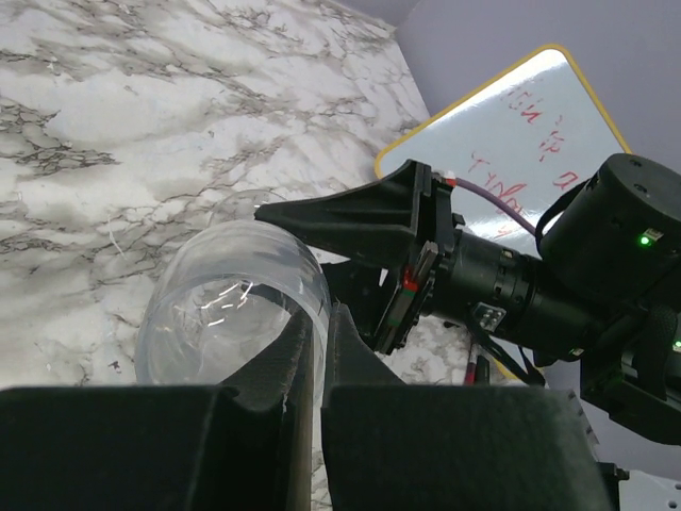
Is the surface at (426, 77) at a shallower depth than the surface at (617, 455)? Answer yes or no. no
Which is nearer to us in this shot, the surface at (553, 309) or the surface at (634, 235)? the surface at (634, 235)
How much distance separates the camera from the surface at (475, 148)? about 529 mm
